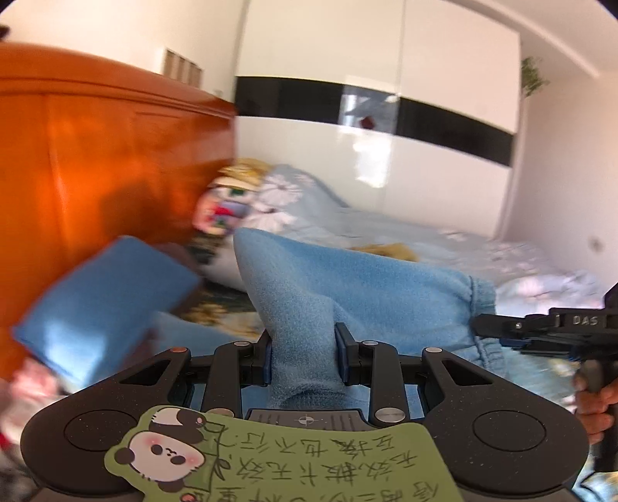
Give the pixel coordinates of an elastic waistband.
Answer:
(367,294)

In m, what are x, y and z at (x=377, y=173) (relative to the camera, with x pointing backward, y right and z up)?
(-1.811, 0.479, 0.604)

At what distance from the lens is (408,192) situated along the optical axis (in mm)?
1851

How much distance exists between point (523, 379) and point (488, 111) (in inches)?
74.41

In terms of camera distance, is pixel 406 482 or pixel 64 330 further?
pixel 64 330

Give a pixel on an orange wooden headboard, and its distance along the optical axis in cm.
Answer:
[97,154], 47.0 cm

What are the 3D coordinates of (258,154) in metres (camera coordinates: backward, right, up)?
(-1.785, -0.310, 0.722)

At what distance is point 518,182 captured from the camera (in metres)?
2.88

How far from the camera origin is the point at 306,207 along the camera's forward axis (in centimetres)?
114.4

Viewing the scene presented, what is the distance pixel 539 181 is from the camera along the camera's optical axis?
2.45 meters

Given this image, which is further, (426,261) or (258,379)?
(426,261)

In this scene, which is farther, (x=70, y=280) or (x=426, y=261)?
(x=426, y=261)

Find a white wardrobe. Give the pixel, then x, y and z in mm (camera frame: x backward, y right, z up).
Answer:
(386,77), at (-1548, 531, 1225)

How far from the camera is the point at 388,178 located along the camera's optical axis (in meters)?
1.82

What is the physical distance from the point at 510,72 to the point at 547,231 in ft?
5.92

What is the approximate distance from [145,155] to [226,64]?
1.24 m

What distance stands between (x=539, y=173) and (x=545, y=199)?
1.134ft

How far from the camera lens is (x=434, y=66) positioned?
1.47 m

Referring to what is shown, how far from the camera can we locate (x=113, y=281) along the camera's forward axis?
46.1 centimetres

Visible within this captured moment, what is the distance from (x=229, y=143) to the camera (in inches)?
56.05
